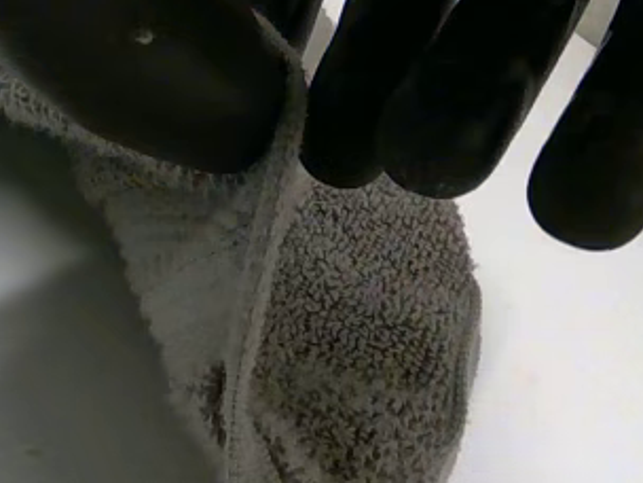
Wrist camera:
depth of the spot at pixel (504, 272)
0.281 m.
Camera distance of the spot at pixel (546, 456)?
0.221 m.
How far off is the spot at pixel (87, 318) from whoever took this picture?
0.164 m.
